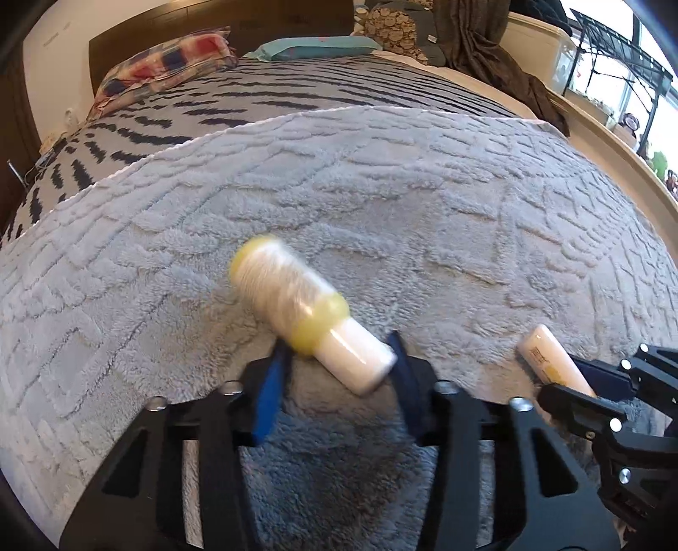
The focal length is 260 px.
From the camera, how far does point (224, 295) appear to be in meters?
0.13

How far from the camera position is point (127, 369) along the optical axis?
0.10m

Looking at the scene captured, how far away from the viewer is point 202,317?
12.3 centimetres

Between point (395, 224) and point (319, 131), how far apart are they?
158mm

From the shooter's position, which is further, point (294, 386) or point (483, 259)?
point (483, 259)

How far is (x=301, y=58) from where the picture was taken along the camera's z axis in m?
0.79

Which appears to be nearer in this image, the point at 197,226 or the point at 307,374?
the point at 307,374

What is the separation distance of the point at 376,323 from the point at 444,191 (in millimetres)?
131

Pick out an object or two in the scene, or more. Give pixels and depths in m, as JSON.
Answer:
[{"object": "white cap", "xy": [357, 357], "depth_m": 0.097}, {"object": "grey fleece blanket", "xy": [382, 191], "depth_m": 0.185}]

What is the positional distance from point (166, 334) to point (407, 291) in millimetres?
132

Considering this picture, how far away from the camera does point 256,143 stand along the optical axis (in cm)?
23.5

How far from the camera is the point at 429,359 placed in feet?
0.37

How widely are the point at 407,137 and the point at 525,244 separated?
168 mm

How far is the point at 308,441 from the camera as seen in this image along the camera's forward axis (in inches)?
3.59

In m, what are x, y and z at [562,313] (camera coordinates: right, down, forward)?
(0.149, 0.026, 0.126)

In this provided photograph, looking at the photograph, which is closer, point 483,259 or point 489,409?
point 489,409

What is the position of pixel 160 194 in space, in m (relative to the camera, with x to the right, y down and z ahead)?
(-0.165, -0.072, 0.190)

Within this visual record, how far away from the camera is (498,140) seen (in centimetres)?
30.5
